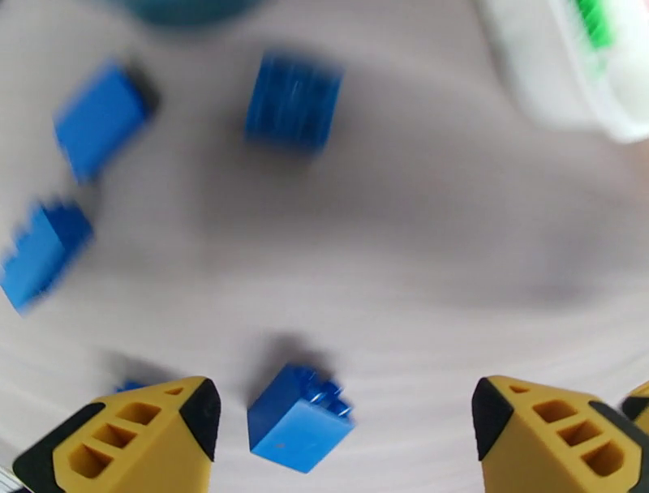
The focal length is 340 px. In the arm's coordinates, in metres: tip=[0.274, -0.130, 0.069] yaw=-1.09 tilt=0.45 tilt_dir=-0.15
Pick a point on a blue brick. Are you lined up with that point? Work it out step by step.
Blue brick: at (106, 113)
Spot straight below the gripper: (299, 331)
Offset right in the image ≈ -0.080 m
Offset up in the image ≈ 0.094 m
Image right, in the arm's axes = (cos(yaw), sin(yaw)) = (cos(-1.09), sin(-1.09)) = (0.462, -0.887)
Image up, in the arm's axes = (-sin(yaw), cos(yaw)) = (0.887, 0.462)
Move = offset right × image right + offset up × image up = -0.080 × (0.462, -0.887) + 0.094 × (0.887, 0.462) = (0.046, 0.114) m
Goal = tip + move = (0.274, -0.130) + (0.046, 0.114) = (0.320, -0.016) m
Length of the move = √(0.046² + 0.114²) = 0.123 m
Lined up (within 0.02 m)? 0.123 ≥ 0.02, so no
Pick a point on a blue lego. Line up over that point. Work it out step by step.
Blue lego: at (300, 418)
Spot straight below the gripper: (299, 331)
Offset right in the image ≈ -0.006 m
Offset up in the image ≈ -0.027 m
Image right, in the arm's axes = (cos(yaw), sin(yaw)) = (cos(-1.09), sin(-1.09)) = (0.462, -0.887)
Image up, in the arm's axes = (-sin(yaw), cos(yaw)) = (0.887, 0.462)
Move = offset right × image right + offset up × image up = -0.006 × (0.462, -0.887) + (-0.027) × (0.887, 0.462) = (-0.027, -0.007) m
Goal = tip + move = (0.274, -0.130) + (-0.027, -0.007) = (0.247, -0.137) m
Length of the move = √((-0.027)² + (-0.007)²) = 0.028 m
Already lined up (within 0.02 m)? 0.028 ≥ 0.02, so no
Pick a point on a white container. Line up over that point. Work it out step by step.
White container: at (573, 81)
Spot straight below the gripper: (299, 331)
Offset right in the image ≈ 0.098 m
Offset up in the image ≈ 0.111 m
Image right, in the arm's axes = (cos(yaw), sin(yaw)) = (cos(-1.09), sin(-1.09)) = (0.462, -0.887)
Image up, in the arm's axes = (-sin(yaw), cos(yaw)) = (0.887, 0.462)
Move = offset right × image right + offset up × image up = 0.098 × (0.462, -0.887) + 0.111 × (0.887, 0.462) = (0.144, -0.036) m
Goal = tip + move = (0.274, -0.130) + (0.144, -0.036) = (0.418, -0.166) m
Length of the move = √(0.144² + (-0.036)²) = 0.148 m
Already lined up (within 0.02 m)? 0.148 ≥ 0.02, so no
